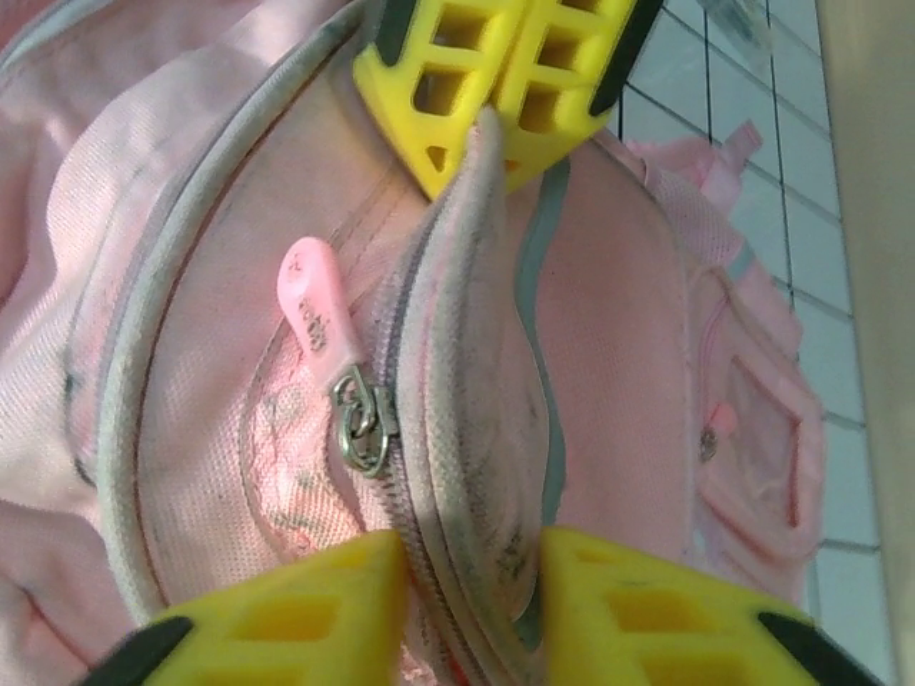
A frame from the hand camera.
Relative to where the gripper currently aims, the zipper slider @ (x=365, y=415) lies 1 inch left and 1 inch up.
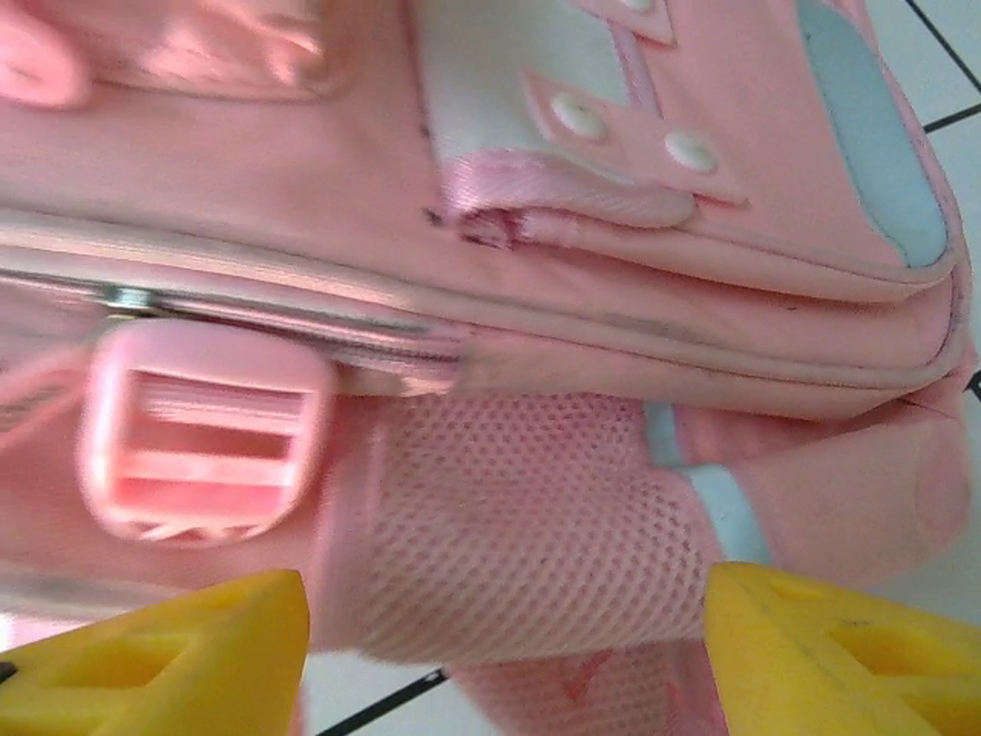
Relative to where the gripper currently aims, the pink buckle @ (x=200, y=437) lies 2 inches left and 1 inch up.
